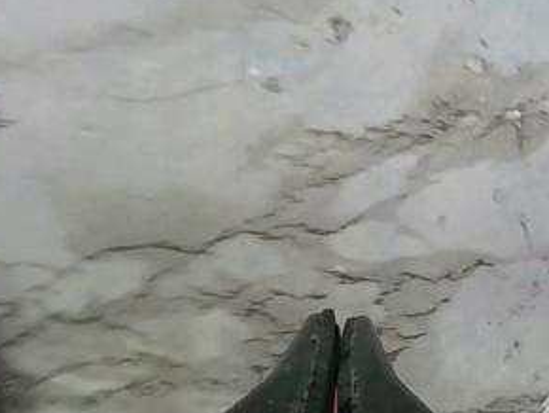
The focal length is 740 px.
Give an estimate of the distance between the surface at (247, 410) and the surface at (123, 10).
A: 160mm
B: 84mm
A
Determine the distance from the surface at (517, 321) to the surface at (108, 247).
A: 128mm
B: 79mm
A
I'd like the distance from the camera to the surface at (110, 4).
A: 450mm
B: 896mm
C: 1783mm
D: 226mm
D
